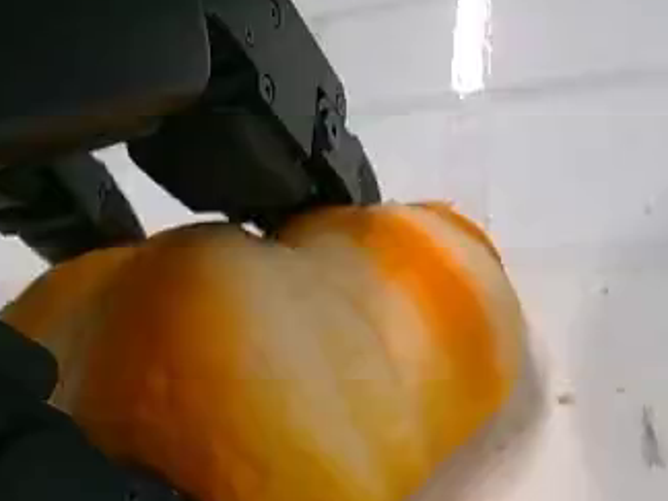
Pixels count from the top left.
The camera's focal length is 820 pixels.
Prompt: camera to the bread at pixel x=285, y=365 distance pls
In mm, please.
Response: Roughly 121 millimetres from the viewpoint.

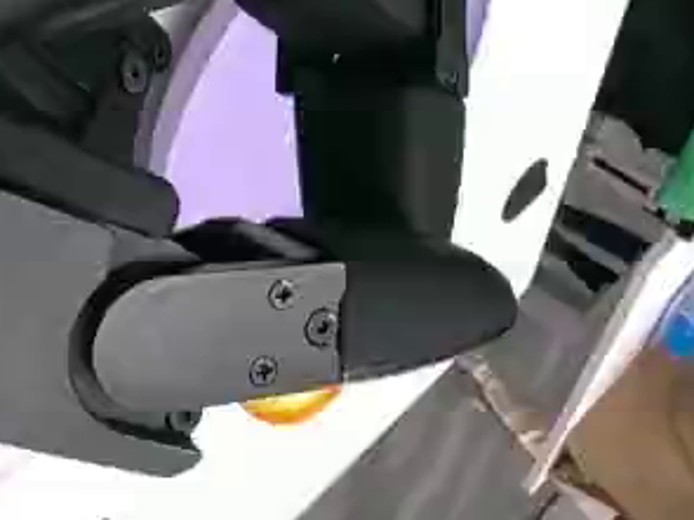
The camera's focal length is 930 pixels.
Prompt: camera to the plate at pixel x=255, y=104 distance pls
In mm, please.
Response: Roughly 369 millimetres from the viewpoint.

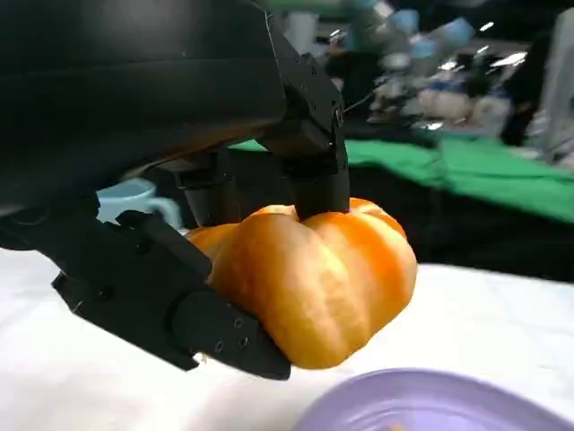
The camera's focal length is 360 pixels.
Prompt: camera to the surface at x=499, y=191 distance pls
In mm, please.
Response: Roughly 613 millimetres from the viewpoint.

